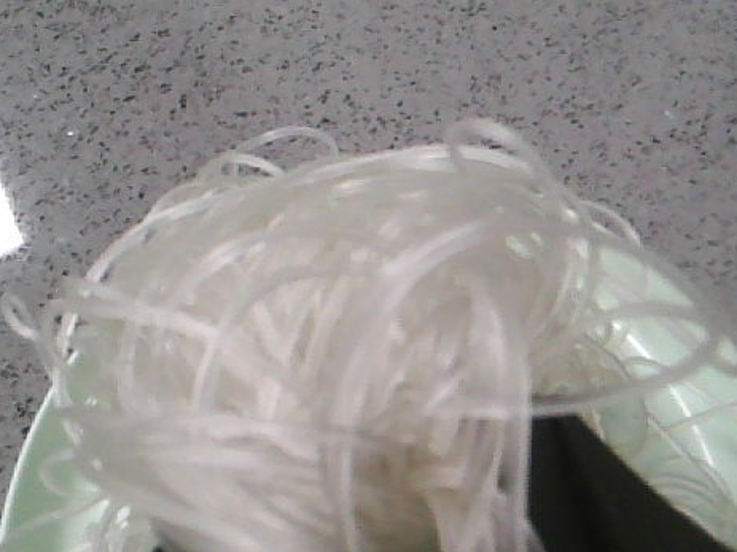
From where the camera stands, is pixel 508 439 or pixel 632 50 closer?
pixel 508 439

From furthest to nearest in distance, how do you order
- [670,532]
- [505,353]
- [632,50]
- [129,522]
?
[632,50]
[129,522]
[505,353]
[670,532]

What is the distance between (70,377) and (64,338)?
37 millimetres

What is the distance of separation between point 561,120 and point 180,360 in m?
0.187

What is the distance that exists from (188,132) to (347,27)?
0.071 meters

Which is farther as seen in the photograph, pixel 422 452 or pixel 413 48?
pixel 413 48

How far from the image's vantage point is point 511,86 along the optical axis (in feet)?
0.874

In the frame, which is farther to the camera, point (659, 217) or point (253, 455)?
point (659, 217)

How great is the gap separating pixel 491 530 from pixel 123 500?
0.146 ft

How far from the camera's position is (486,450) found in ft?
0.303

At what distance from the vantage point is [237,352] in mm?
101

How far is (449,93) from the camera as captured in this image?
0.267m

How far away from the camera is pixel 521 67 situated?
27.0 centimetres

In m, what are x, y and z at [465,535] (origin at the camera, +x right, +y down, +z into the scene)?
(0.010, 0.028, 0.085)

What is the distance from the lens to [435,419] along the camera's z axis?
95 mm

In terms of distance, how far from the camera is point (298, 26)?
0.943ft

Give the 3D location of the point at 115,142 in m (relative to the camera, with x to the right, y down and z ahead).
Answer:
(-0.086, -0.045, 0.267)

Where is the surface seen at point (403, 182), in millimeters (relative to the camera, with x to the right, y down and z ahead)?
(6, -15, 125)

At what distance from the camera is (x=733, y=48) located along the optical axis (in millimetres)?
267

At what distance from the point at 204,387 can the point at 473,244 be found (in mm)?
42

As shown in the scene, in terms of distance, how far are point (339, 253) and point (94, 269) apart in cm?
13.3

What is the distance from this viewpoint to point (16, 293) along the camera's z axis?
0.795 feet

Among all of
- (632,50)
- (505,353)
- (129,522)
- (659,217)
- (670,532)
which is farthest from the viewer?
(632,50)
